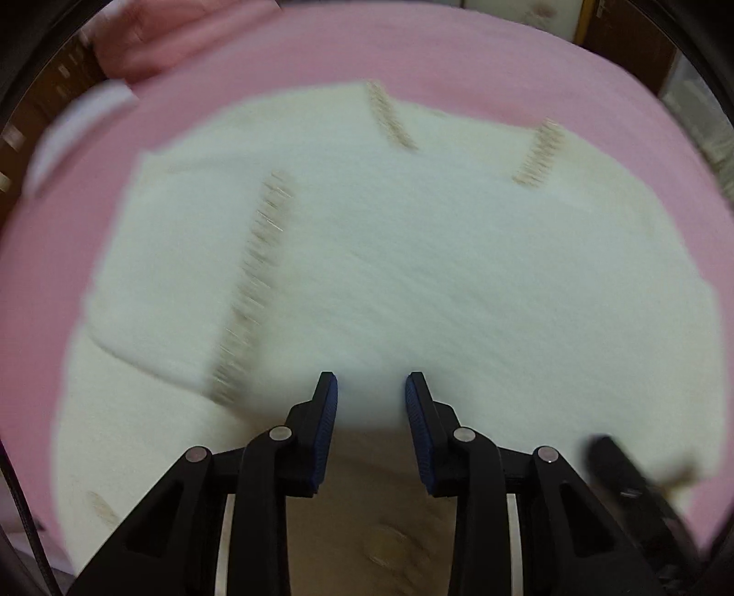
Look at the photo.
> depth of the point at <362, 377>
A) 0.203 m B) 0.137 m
B
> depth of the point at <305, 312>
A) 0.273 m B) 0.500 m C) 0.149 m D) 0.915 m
C
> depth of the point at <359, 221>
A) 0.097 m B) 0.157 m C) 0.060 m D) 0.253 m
B
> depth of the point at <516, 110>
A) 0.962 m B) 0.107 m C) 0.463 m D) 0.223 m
D
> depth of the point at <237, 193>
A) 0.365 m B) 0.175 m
B
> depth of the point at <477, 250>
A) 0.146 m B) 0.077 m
A
